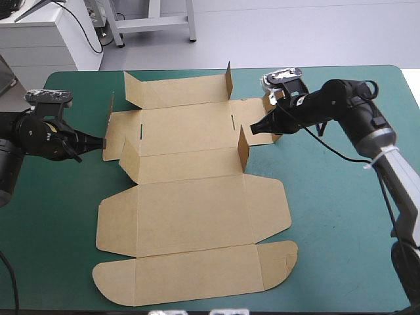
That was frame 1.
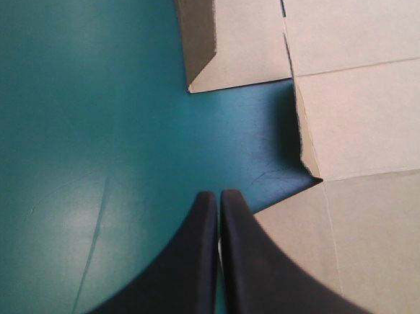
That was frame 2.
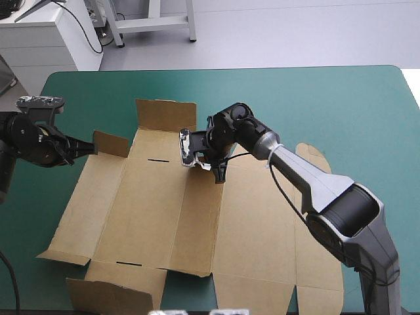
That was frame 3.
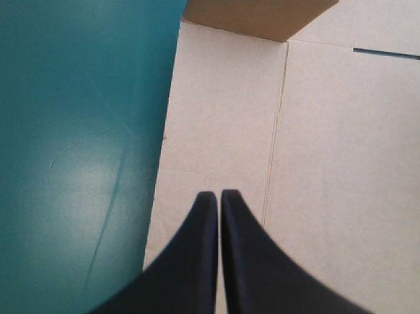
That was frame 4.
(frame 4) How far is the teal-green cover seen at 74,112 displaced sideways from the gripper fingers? left: 0.131 m
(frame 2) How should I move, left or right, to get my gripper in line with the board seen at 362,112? right
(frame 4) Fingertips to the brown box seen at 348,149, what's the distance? 0.224 m
